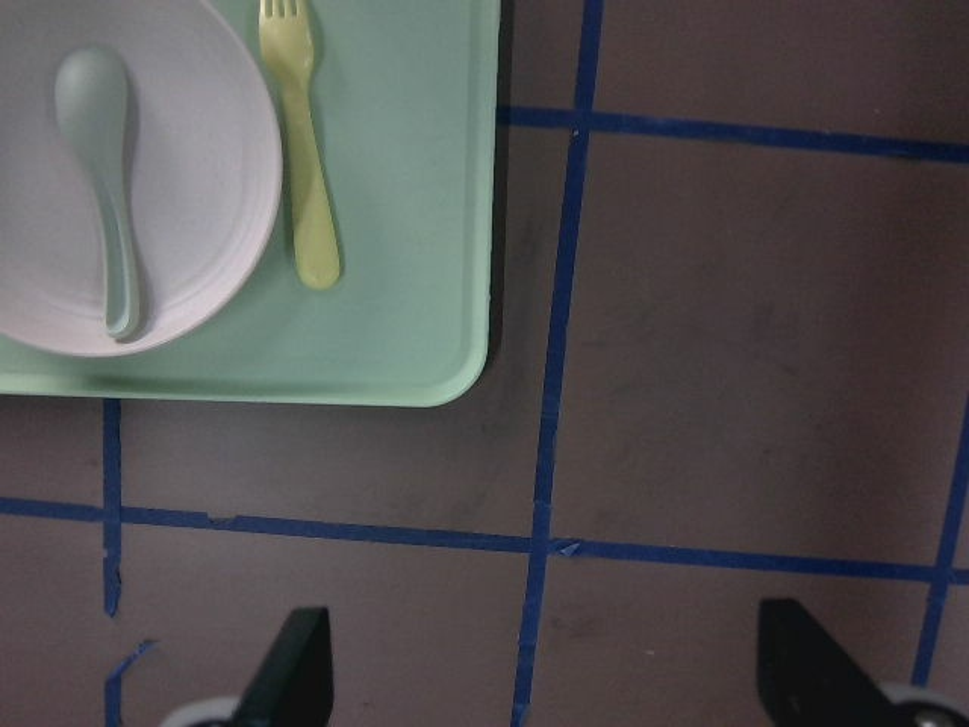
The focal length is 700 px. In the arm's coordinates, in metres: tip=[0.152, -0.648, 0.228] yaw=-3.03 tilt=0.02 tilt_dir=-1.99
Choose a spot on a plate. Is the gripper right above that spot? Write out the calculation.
Plate: pixel (203, 132)
Where the gripper would land: (508, 434)
Gap right in the picture ≈ -0.152 m
Gap up in the picture ≈ 0.163 m
Picture right, in the arm's axes = (cos(yaw), sin(yaw)) = (cos(-3.03), sin(-3.03)) = (-0.994, -0.111)
Picture up, in the arm's axes = (-sin(yaw), cos(yaw)) = (0.111, -0.994)
Move = gap right × picture right + gap up × picture up = -0.152 × (-0.994, -0.111) + 0.163 × (0.111, -0.994) = (0.169, -0.145) m
Goal = tip + move = (0.152, -0.648) + (0.169, -0.145) = (0.321, -0.793) m
Distance to move = √(0.169² + (-0.145)²) = 0.223 m
Lined up (within 0.02 m)? 0.223 ≥ 0.02, so no
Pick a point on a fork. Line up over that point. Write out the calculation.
Fork: pixel (288, 49)
Where the gripper would land: (508, 434)
Gap right in the picture ≈ -0.106 m
Gap up in the picture ≈ 0.202 m
Picture right, in the arm's axes = (cos(yaw), sin(yaw)) = (cos(-3.03), sin(-3.03)) = (-0.994, -0.111)
Picture up, in the arm's axes = (-sin(yaw), cos(yaw)) = (0.111, -0.994)
Move = gap right × picture right + gap up × picture up = -0.106 × (-0.994, -0.111) + 0.202 × (0.111, -0.994) = (0.128, -0.189) m
Goal = tip + move = (0.152, -0.648) + (0.128, -0.189) = (0.280, -0.837) m
Distance to move = √(0.128² + (-0.189)²) = 0.228 m
Lined up before moving (within 0.02 m)? 0.228 ≥ 0.02, so no
